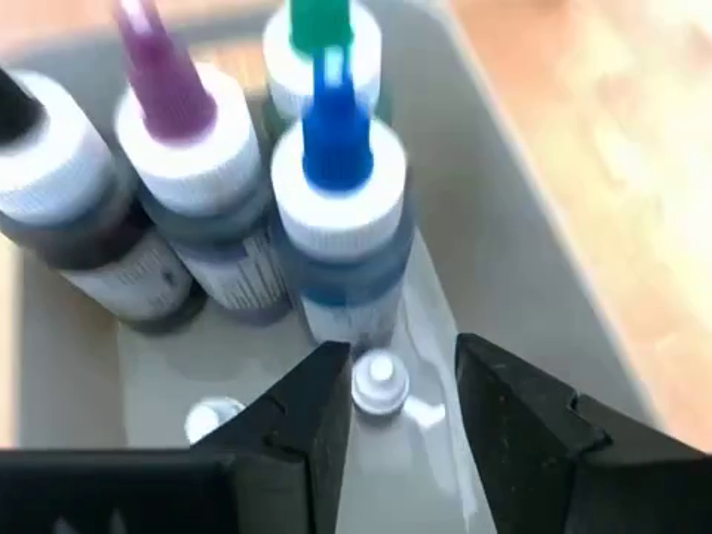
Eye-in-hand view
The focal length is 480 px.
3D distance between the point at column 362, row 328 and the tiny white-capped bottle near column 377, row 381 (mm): 15
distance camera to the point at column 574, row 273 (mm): 108
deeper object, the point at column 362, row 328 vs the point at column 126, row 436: point at column 126, row 436
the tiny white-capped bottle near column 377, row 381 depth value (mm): 128
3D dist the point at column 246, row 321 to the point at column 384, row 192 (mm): 101
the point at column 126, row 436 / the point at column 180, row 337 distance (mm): 38
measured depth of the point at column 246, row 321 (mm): 177
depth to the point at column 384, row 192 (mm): 94
